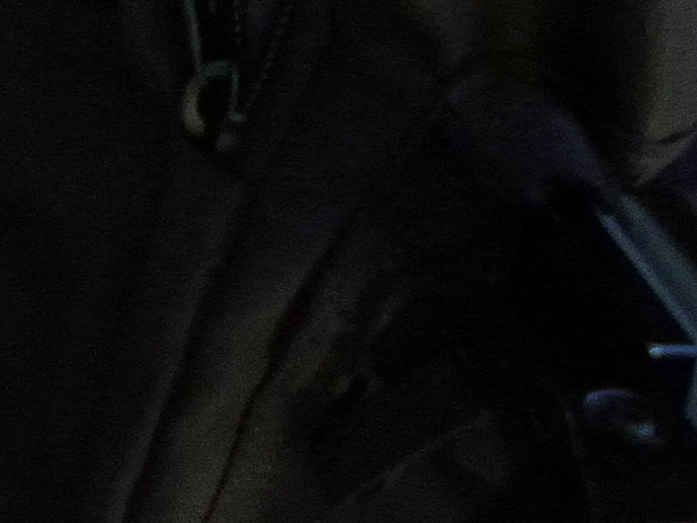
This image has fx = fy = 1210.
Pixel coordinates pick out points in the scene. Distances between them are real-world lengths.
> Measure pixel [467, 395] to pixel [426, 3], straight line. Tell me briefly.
Around 52 mm, point to point.
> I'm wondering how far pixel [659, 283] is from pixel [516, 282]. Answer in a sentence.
It's about 21 mm.
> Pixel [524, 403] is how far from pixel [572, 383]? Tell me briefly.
Straight line: 8 mm.
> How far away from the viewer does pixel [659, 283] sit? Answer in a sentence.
It's 140 mm away.
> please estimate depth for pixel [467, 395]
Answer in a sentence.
Pixel [467, 395] sits about 164 mm away.
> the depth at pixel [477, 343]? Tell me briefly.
156 mm.
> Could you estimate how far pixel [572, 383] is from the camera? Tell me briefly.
Roughly 133 mm.
